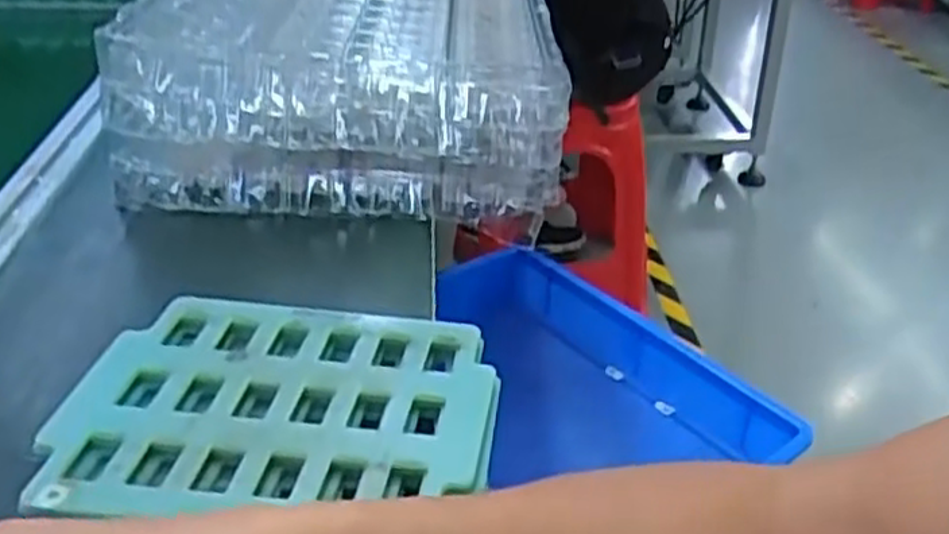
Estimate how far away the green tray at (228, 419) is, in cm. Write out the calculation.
Opposite edges: (37, 431), (494, 431)
Real span ≈ 25.9 cm
Apparent span = 494 − 37 = 457 px
Focal length ≈ 890 px
Depth = focal length × real span / apparent span = 890 × 25.9 / 457 = 50.4 cm
